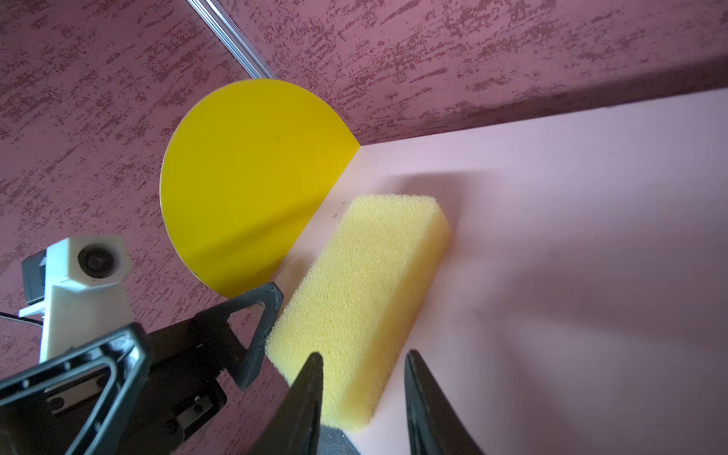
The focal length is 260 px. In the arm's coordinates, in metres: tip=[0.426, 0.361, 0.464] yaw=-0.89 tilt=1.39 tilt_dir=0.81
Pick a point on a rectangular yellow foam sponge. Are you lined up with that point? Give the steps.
Rectangular yellow foam sponge: pixel (350, 313)
Going straight down, the gripper lands at: (407, 399)
Gap right in the image ≈ -0.012 m
Gap up in the image ≈ 0.031 m
Image right, in the arm's axes = (cos(yaw), sin(yaw)) = (cos(-0.89), sin(-0.89)) = (0.629, -0.777)
Image up, in the arm's axes = (-sin(yaw), cos(yaw)) = (0.777, 0.629)
Move = gap right · image right + gap up · image up = -0.012 · (0.629, -0.777) + 0.031 · (0.777, 0.629) = (0.017, 0.029) m
Target = tip + move = (0.426, 0.361) + (0.017, 0.029) = (0.443, 0.390) m
Length of the move = √(0.017² + 0.029²) = 0.034 m
Lined up (within 0.02 m)? 0.034 ≥ 0.02, so no
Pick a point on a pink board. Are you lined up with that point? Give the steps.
Pink board: pixel (570, 334)
Going straight down, the gripper lands at: (407, 399)
Gap right in the image ≈ 0.069 m
Gap up in the image ≈ 0.007 m
Image right, in the arm's axes = (cos(yaw), sin(yaw)) = (cos(-0.89), sin(-0.89)) = (0.629, -0.777)
Image up, in the arm's axes = (-sin(yaw), cos(yaw)) = (0.777, 0.629)
Move = gap right · image right + gap up · image up = 0.069 · (0.629, -0.777) + 0.007 · (0.777, 0.629) = (0.049, -0.049) m
Target = tip + move = (0.426, 0.361) + (0.049, -0.049) = (0.475, 0.312) m
Length of the move = √(0.049² + (-0.049)²) = 0.069 m
Lined up (within 0.02 m)? 0.069 ≥ 0.02, so no
